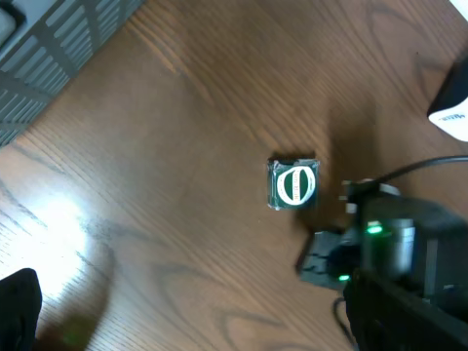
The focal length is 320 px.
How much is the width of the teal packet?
0.064 m.
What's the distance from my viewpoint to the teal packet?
0.413 m.
